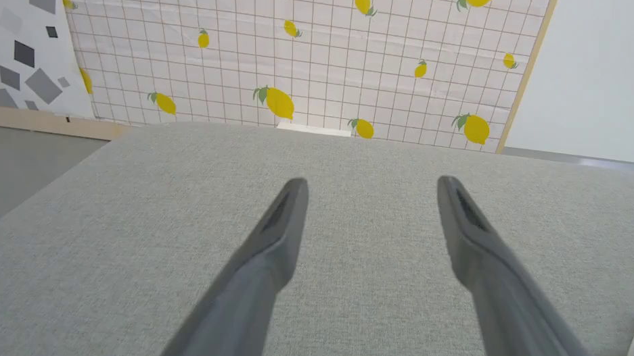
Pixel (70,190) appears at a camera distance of 14.3 in.
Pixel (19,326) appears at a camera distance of 9.0 in.
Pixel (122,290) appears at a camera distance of 9.9 in.
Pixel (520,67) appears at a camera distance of 33.0 in.
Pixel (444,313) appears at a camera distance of 9.1 in.
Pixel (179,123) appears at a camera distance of 20.3 in.
